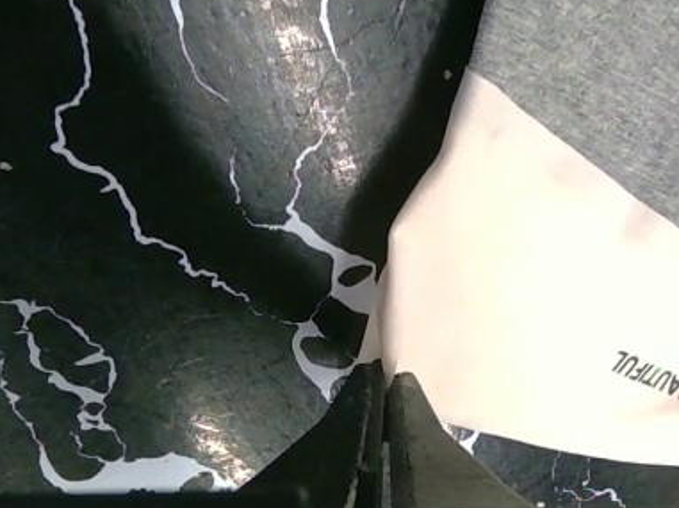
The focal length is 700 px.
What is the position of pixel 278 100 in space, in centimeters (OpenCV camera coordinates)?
(-1.0, -2.6, 12.0)

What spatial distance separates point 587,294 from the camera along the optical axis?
0.559ft

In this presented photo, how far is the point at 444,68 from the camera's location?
0.420ft

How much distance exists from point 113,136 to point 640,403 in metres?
0.167

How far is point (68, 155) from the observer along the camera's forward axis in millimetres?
113

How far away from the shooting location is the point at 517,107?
0.136m

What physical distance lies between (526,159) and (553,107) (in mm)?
12

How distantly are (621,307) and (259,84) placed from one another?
11.4 centimetres

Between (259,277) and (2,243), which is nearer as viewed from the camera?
(2,243)

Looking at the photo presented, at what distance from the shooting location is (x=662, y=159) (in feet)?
0.513

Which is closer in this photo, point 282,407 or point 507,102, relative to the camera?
point 507,102

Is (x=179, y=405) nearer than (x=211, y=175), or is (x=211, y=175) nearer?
(x=211, y=175)

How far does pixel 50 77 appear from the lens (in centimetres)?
10.7

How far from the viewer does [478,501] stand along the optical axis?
7.6cm

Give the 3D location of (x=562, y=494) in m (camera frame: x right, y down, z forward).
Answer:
(0.072, 0.078, 0.216)

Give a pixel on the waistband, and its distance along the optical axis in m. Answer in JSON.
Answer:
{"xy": [578, 305], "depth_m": 0.171}

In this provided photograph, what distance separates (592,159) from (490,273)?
0.033 meters

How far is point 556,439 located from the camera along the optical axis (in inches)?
7.68
